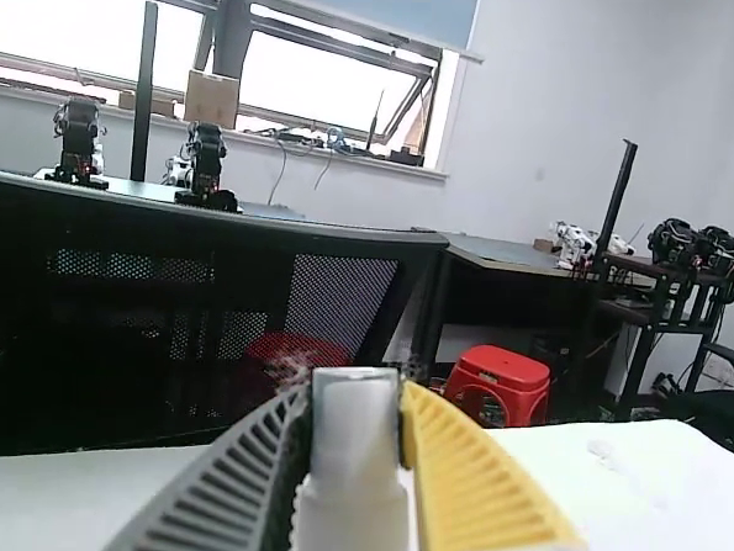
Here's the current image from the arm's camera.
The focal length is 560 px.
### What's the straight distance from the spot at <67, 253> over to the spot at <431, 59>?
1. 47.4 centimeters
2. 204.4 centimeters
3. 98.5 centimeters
2. 204.4 centimeters

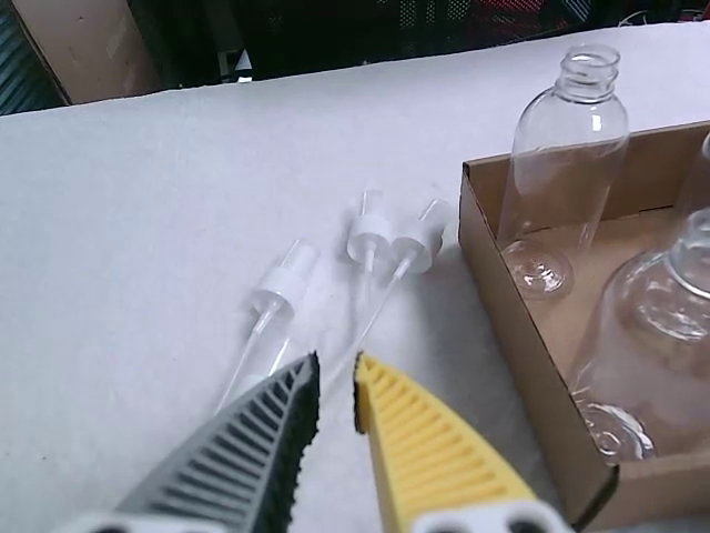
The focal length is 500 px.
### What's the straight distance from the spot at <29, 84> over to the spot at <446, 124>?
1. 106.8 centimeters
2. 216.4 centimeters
1. 106.8 centimeters

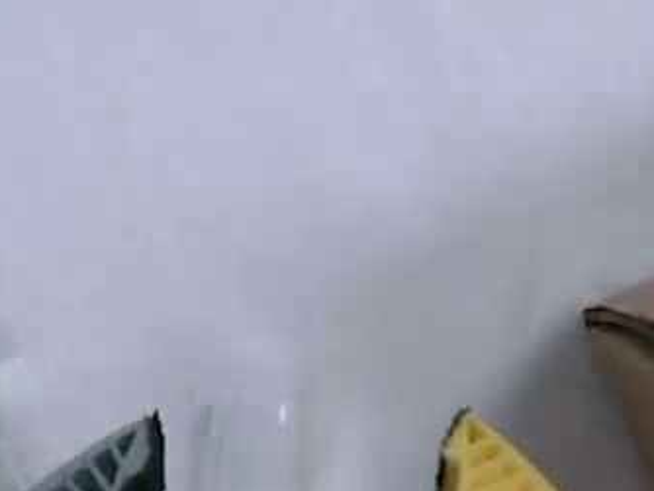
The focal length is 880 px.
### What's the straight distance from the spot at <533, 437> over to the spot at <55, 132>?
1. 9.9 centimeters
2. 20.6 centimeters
1. 9.9 centimeters

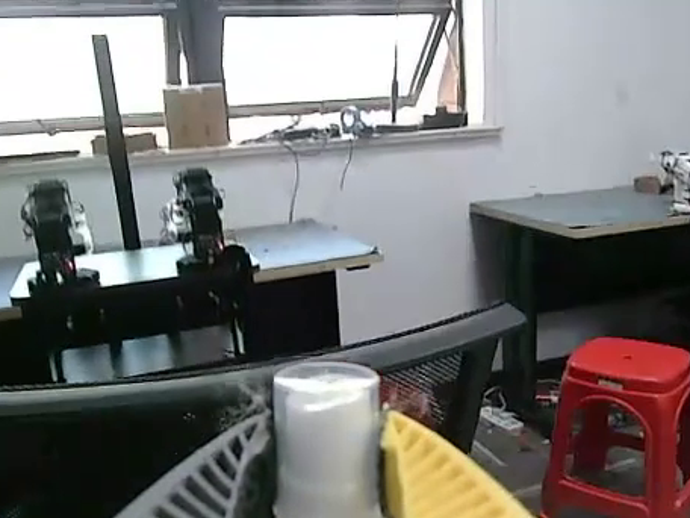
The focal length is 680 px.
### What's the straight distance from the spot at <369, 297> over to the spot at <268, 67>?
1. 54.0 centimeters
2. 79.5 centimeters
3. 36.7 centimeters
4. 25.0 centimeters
2. 79.5 centimeters

